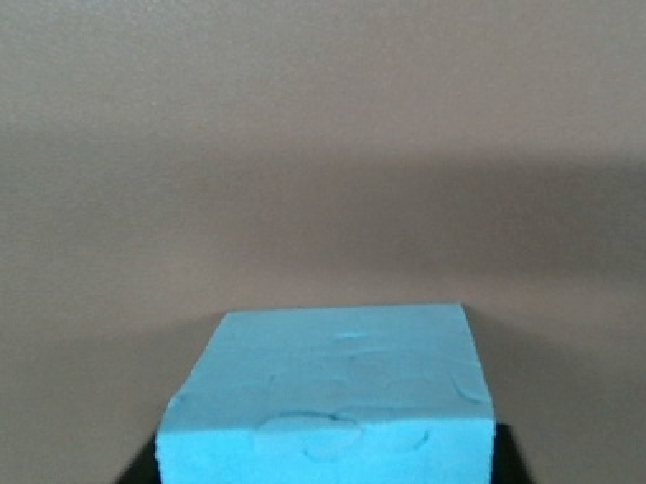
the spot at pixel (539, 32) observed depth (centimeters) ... 15
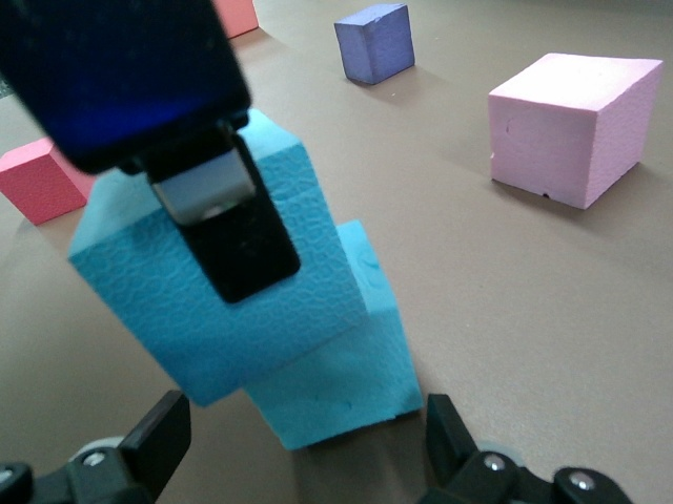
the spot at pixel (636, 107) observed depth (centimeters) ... 22
